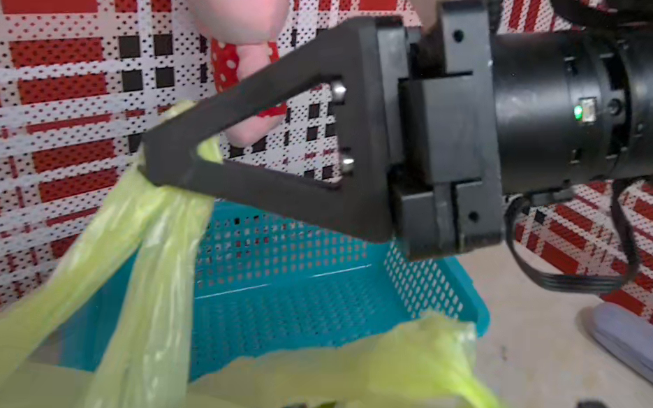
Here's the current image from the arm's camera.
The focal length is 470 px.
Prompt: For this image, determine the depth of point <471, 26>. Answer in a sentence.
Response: That's 11.7 cm.

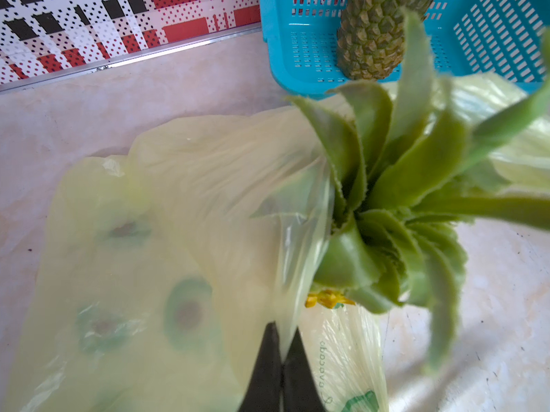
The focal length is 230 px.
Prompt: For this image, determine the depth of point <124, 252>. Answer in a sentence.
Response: That's 24.2 cm.

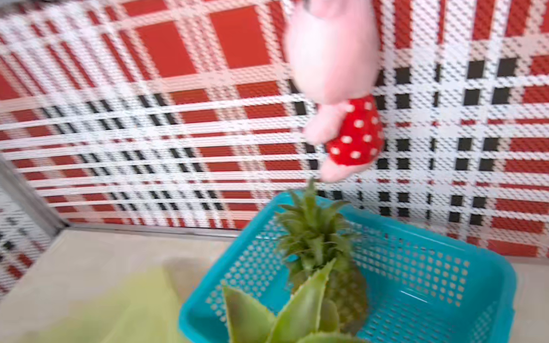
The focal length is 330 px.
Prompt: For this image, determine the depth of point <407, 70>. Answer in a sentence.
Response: That's 40.7 cm.

